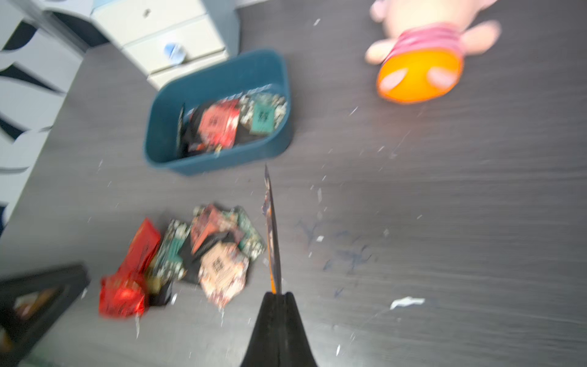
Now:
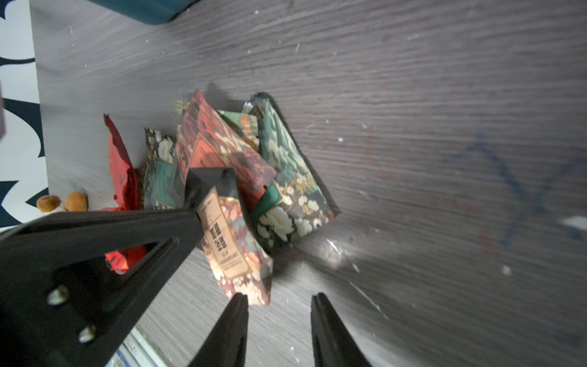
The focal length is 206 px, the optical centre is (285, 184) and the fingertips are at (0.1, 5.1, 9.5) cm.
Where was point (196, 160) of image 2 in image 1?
[206, 232]
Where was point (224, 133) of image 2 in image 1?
[223, 219]
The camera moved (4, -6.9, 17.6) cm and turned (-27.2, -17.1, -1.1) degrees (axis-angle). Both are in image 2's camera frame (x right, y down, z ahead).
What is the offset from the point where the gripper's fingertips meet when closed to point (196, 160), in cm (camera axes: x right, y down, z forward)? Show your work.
Same point in image 1: (206, 232)
Lens distortion: small
With the camera's turn undone = (206, 232) rotated by (27.2, 17.1, 1.1) degrees = (272, 131)
Disparity in x = 272 − 196 = 76 px
Pixels from centre = 272 − 285 = -13 px
Depth = (focal length × move right − pixels from centre × move ahead) ÷ disparity = (206 × 4 − (-13) × 17.6) ÷ 76 = (824 − (-228.8)) ÷ 76 = 1052.8 ÷ 76 = 13.9 cm
Right of the camera = (x − centre x) × depth ÷ focal length = (196 − 285) × 13.9 ÷ 206 = -6.0 cm
Down from the camera = (y − centre y) × depth ÷ focal length = (160 − 184) × 13.9 ÷ 206 = -1.6 cm
From the fingertips = (right, down, depth) − fingertips = (-6.0, -1.6, 13.9) − (0.1, 5.1, 9.5) = (-6.1, -6.7, 4.4) cm
Would the fingertips close on that exact spot? no
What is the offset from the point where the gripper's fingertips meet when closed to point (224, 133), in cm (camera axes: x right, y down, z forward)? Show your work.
Same point in image 1: (223, 219)
Lens distortion: small
With the camera's turn undone = (223, 219) rotated by (27.2, 17.1, 1.1) degrees = (287, 118)
Disparity in x = 287 − 224 = 63 px
Pixels from centre = 287 − 285 = 2 px
Depth = (focal length × move right − pixels from centre × move ahead) ÷ disparity = (206 × 4 − 2 × 17.6) ÷ 63 = (824 − 35.2) ÷ 63 = 788.8 ÷ 63 = 12.5 cm
Right of the camera ≈ -3.7 cm
Down from the camera ≈ -2.9 cm
From the fingertips = (right, down, depth) − fingertips = (-3.7, -2.9, 12.5) − (0.1, 5.1, 9.5) = (-3.8, -8.0, 3.0) cm
Would the fingertips close on that exact spot? no
